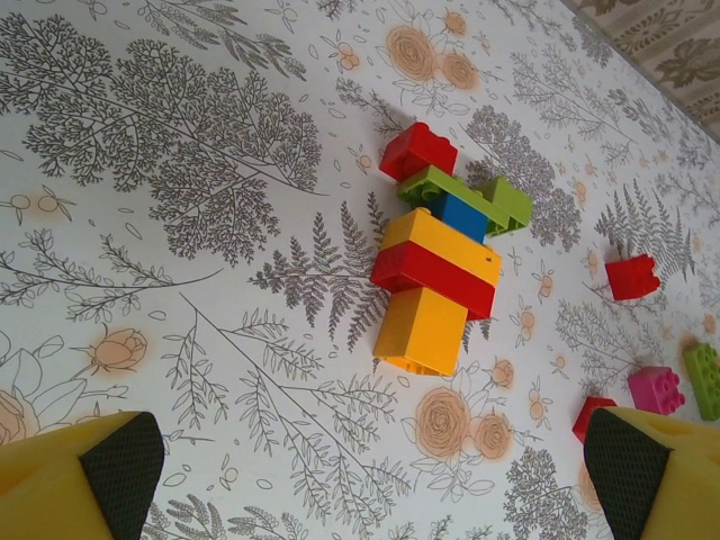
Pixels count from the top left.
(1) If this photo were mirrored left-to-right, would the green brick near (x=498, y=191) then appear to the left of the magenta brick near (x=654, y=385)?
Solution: No.
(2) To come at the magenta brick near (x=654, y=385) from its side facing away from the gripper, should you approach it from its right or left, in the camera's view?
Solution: Right.
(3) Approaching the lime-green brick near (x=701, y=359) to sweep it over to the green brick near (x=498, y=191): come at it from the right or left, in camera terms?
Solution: Right.
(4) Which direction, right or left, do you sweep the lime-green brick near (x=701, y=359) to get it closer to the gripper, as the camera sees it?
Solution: Left.
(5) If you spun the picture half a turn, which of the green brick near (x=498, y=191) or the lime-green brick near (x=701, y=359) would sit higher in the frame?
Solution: The lime-green brick.
